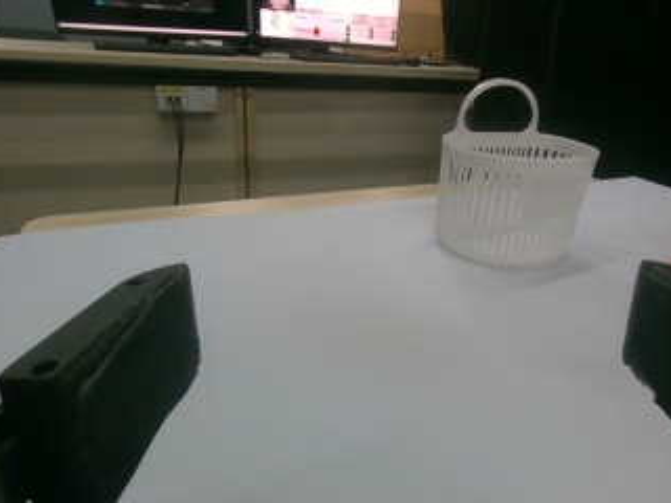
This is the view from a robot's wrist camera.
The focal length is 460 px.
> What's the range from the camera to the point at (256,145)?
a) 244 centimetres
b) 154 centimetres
b)
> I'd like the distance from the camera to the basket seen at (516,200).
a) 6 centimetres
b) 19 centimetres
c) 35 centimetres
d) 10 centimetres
c)
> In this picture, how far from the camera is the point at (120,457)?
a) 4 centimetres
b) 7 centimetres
b)
